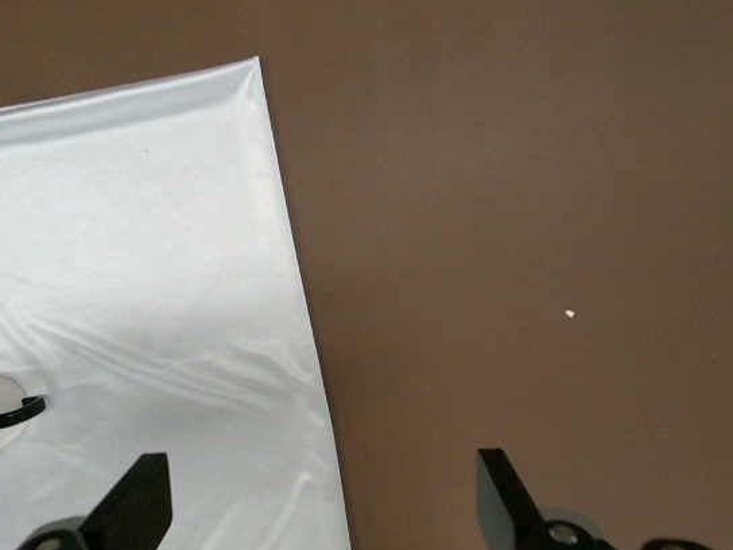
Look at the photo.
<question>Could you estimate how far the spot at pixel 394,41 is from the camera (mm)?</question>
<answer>585</answer>
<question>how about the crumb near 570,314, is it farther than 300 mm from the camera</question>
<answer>Yes</answer>
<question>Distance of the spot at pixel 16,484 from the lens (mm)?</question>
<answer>641</answer>
